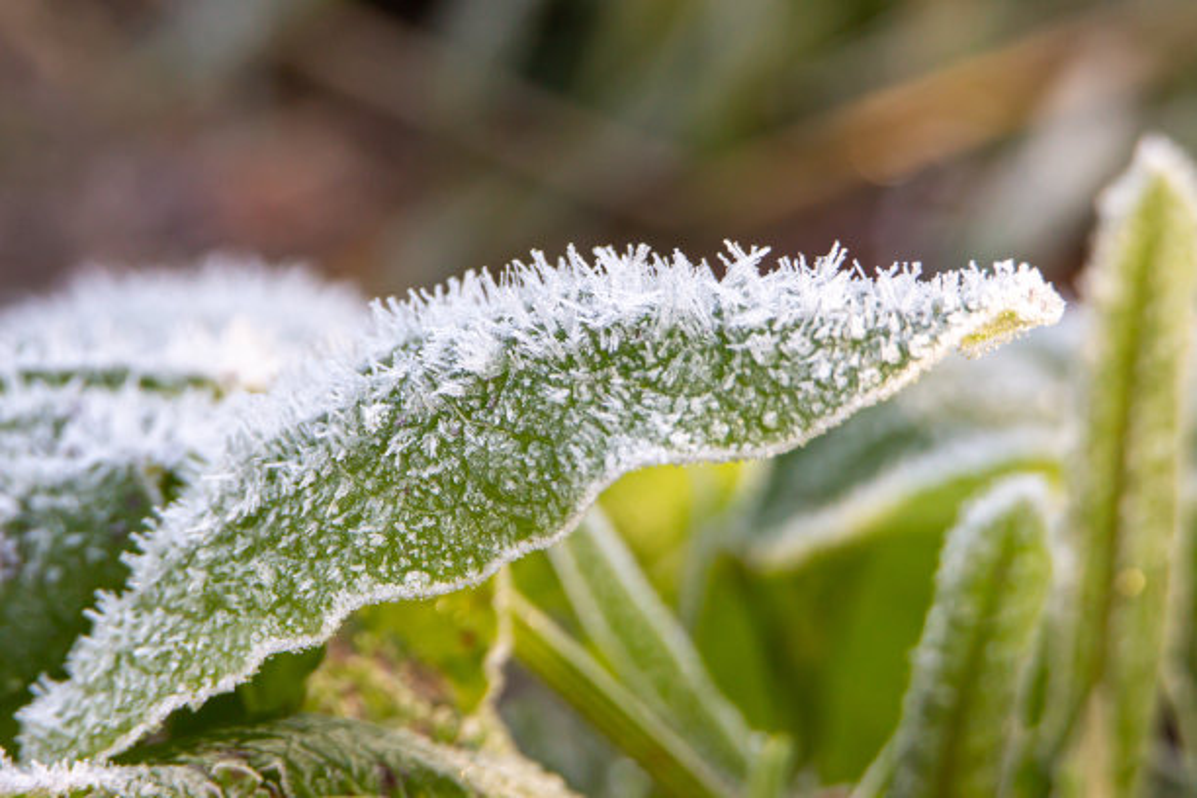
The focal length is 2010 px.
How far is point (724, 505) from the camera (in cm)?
19.6
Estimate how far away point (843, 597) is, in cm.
19.5
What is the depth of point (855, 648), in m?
0.189
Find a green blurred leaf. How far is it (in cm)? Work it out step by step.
Pixel: (650, 646)
Endpoints: (570, 536), (746, 779)
Size in the image = sqrt((746 - 570)^2 + (779 - 536)^2) = 300 px
Physical size: about 2.3 cm
Distance = focal length * physical size / size in the image = 2010 * 2.3 / 300 = 15.4 cm
